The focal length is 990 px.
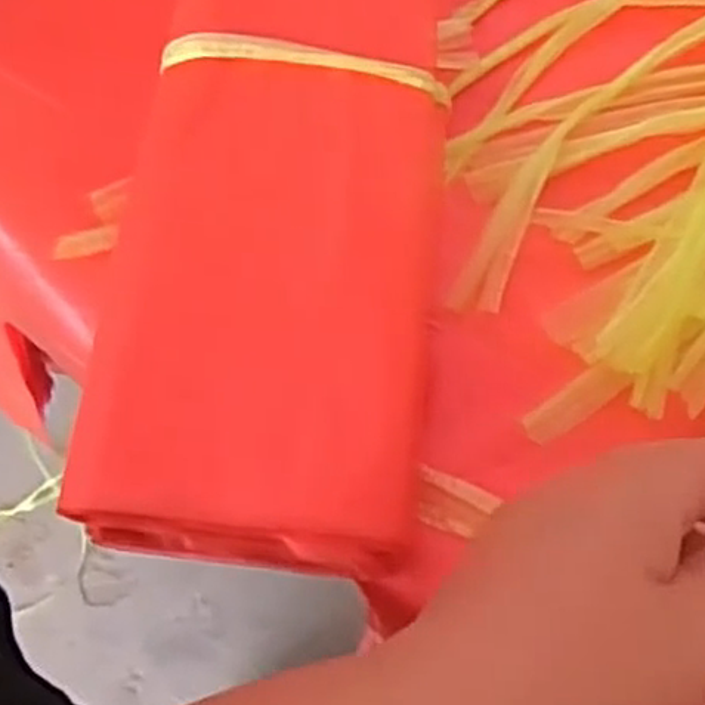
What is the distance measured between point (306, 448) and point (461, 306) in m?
0.10

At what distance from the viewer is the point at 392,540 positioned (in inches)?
13.44

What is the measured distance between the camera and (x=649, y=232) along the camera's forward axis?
0.41 metres

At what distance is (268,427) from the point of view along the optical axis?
1.112ft

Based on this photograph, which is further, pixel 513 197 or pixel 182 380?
pixel 513 197

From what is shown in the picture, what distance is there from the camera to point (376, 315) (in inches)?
14.16

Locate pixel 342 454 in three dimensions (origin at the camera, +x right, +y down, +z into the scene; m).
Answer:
(-0.004, 0.035, 0.342)

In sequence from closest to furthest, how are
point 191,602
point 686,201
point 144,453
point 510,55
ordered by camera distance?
1. point 144,453
2. point 686,201
3. point 510,55
4. point 191,602

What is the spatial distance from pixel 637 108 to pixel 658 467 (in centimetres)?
22.7

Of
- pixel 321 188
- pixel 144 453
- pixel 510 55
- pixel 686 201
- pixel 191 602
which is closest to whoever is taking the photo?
pixel 144 453

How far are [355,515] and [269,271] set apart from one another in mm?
91

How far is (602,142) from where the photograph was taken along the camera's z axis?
0.43m

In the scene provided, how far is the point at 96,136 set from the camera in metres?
0.42

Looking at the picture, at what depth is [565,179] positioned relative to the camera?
1.414ft

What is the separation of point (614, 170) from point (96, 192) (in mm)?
224

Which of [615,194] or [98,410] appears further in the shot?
[615,194]

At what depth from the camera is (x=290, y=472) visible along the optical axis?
0.34 metres

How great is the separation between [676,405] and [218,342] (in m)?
0.18

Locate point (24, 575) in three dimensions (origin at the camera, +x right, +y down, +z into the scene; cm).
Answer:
(-25.3, 17.2, 77.4)

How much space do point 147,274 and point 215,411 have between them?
58 millimetres

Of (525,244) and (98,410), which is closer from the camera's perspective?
(98,410)

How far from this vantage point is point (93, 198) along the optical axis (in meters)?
0.41

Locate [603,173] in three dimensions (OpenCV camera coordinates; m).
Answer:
(0.110, -0.078, 0.431)
